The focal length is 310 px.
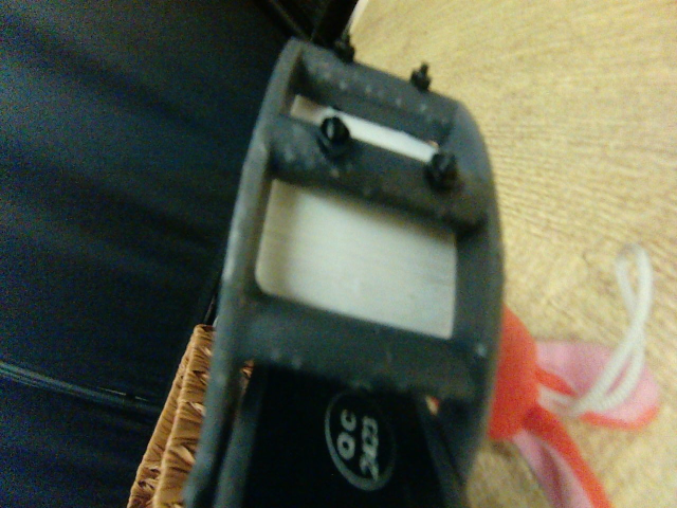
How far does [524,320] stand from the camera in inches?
4.04

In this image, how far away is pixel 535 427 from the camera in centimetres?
9.0

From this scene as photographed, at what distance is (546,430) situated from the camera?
8.7cm

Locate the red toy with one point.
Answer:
(526, 397)
